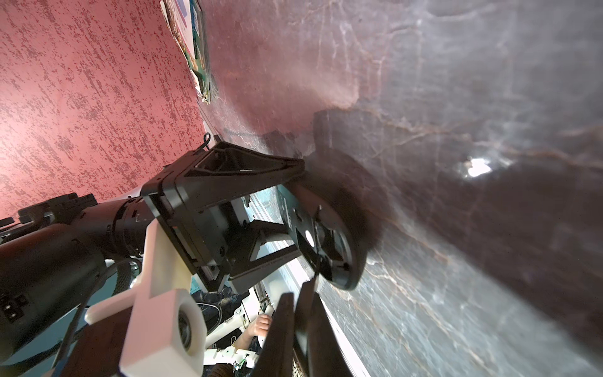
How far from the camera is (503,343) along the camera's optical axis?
79 millimetres

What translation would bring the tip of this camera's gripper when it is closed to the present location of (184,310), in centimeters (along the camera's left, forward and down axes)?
(5.9, 1.3, 1.0)

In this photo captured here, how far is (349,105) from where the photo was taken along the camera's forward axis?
0.350 ft

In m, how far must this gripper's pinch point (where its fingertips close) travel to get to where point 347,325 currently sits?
0.150

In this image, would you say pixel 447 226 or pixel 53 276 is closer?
pixel 447 226

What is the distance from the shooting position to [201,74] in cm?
39.7

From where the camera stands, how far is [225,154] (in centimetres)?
16.9

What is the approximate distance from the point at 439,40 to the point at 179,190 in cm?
14.0

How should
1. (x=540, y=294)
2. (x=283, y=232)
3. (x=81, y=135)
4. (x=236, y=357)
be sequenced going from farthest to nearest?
(x=236, y=357)
(x=81, y=135)
(x=283, y=232)
(x=540, y=294)

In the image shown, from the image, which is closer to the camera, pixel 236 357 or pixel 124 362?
pixel 124 362

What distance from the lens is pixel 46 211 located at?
0.185 metres

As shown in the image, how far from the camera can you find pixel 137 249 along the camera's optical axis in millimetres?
170

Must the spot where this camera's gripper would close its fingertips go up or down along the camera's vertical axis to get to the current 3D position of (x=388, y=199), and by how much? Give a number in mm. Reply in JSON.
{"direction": "up", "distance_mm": 44}

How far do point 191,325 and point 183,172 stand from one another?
82 millimetres

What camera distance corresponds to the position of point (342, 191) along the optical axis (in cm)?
13.8

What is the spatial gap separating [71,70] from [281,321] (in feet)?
2.342

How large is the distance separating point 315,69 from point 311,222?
8.1 centimetres

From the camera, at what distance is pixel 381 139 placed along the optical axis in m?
0.096

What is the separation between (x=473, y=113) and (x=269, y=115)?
0.161 metres

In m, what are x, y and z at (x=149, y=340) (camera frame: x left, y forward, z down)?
(0.060, 0.086, 0.059)

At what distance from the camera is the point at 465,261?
0.268 feet

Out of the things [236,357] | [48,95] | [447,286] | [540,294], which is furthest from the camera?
[236,357]

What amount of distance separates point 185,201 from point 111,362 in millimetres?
75

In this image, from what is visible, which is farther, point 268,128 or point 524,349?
point 268,128

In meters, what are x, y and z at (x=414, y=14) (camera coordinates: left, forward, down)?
(-0.038, 0.068, -0.051)

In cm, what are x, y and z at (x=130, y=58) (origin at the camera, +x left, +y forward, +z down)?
(41.6, 52.3, -29.2)

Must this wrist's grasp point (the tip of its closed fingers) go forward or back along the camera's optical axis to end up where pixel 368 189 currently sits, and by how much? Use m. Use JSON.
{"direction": "forward", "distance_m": 0.020}
